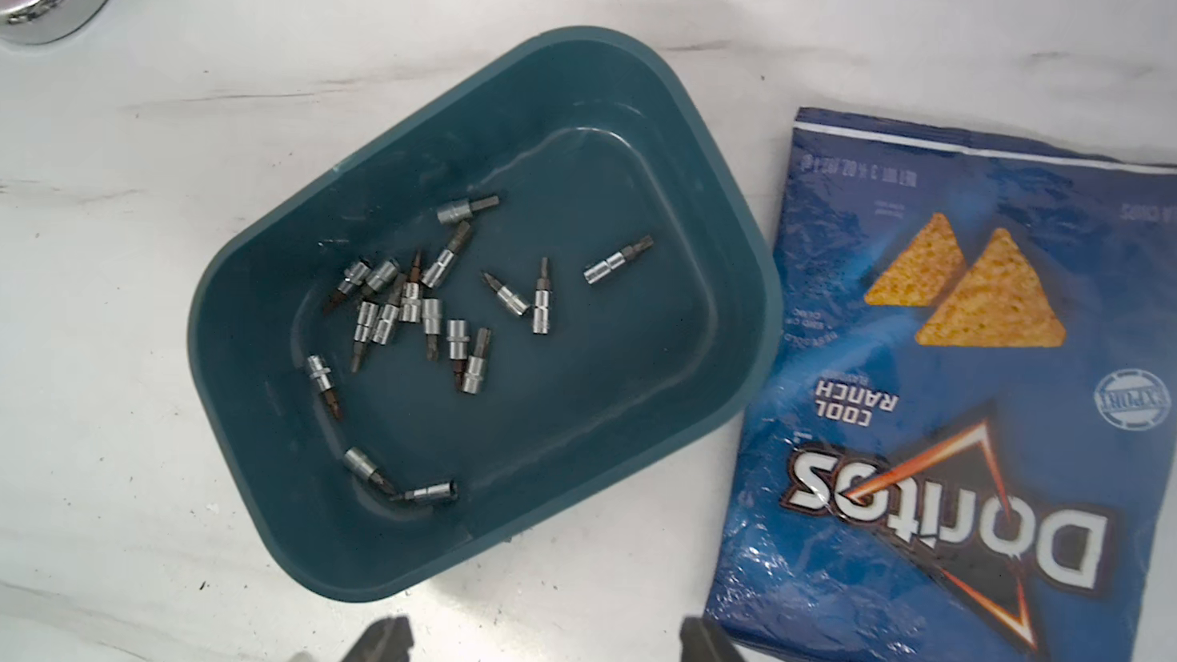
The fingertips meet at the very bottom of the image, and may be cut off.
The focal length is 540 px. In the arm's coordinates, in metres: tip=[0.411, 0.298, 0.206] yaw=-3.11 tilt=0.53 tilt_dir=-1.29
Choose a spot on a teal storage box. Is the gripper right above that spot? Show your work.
Teal storage box: pixel (571, 130)
Spot straight below the gripper: (592, 493)
Gap right in the picture: about -0.014 m
Gap up in the picture: about 0.161 m
Picture right, in the arm's axes = (cos(yaw), sin(yaw)) = (cos(-3.11), sin(-3.11)) = (-1.000, -0.032)
Picture up, in the arm's axes = (-sin(yaw), cos(yaw)) = (0.032, -1.000)
Move = gap right * picture right + gap up * picture up = -0.014 * (-1.000, -0.032) + 0.161 * (0.032, -1.000) = (0.019, -0.161) m
New position = tip + move = (0.411, 0.298) + (0.019, -0.161) = (0.430, 0.137) m
Length of the move = sqrt(0.019^2 + (-0.161)^2) = 0.162 m
Lined up (within 0.02 m)? 0.162 >= 0.02, so no
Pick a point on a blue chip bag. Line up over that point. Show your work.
Blue chip bag: pixel (960, 439)
Spot straight below the gripper: (592, 493)
Gap right in the picture: about 0.158 m
Gap up in the picture: about 0.018 m
Picture right, in the arm's axes = (cos(yaw), sin(yaw)) = (cos(-3.11), sin(-3.11)) = (-1.000, -0.032)
Picture up, in the arm's axes = (-sin(yaw), cos(yaw)) = (0.032, -1.000)
Move = gap right * picture right + gap up * picture up = 0.158 * (-1.000, -0.032) + 0.018 * (0.032, -1.000) = (-0.157, -0.023) m
New position = tip + move = (0.411, 0.298) + (-0.157, -0.023) = (0.254, 0.275) m
Length of the move = sqrt((-0.157)^2 + (-0.023)^2) = 0.159 m
Lined up to begin with (within 0.02 m)? 0.159 >= 0.02, so no
